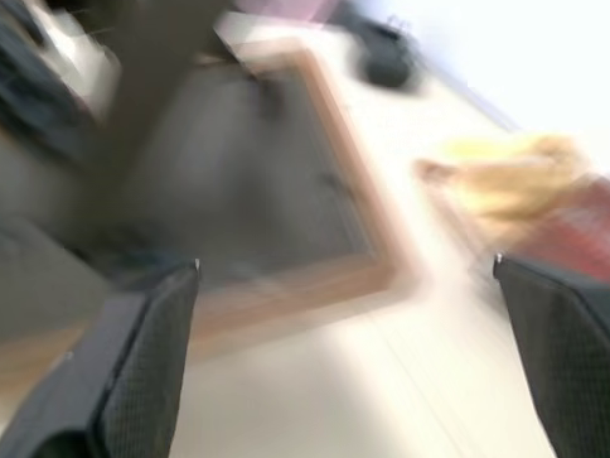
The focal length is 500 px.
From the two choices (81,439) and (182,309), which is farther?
(182,309)

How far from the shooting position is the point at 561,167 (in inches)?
18.05

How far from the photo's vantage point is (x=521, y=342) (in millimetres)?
95

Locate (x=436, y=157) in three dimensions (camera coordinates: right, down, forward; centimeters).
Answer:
(12.5, -6.8, 47.3)

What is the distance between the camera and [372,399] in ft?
0.968

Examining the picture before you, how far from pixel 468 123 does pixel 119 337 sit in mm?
616

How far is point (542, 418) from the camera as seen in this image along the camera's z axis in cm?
8.7

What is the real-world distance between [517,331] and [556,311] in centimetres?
1.8

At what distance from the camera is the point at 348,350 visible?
317mm

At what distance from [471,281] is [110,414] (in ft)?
1.208

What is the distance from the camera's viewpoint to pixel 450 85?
682 millimetres

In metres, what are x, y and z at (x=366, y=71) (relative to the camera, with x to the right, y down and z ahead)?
(0.074, -0.189, 0.597)

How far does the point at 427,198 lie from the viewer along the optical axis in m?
0.471

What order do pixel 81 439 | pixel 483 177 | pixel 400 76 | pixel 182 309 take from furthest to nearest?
pixel 400 76 > pixel 483 177 > pixel 182 309 > pixel 81 439

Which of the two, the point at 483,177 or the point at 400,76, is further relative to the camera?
the point at 400,76

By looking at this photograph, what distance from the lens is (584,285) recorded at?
0.078m

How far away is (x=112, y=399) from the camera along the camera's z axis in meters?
0.061

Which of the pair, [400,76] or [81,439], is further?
[400,76]

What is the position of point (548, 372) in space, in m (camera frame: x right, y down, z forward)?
(0.041, 0.024, 0.083)

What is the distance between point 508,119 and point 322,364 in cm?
46.2

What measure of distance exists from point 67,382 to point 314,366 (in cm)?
24.9

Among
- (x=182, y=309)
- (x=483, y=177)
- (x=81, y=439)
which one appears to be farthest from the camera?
(x=483, y=177)
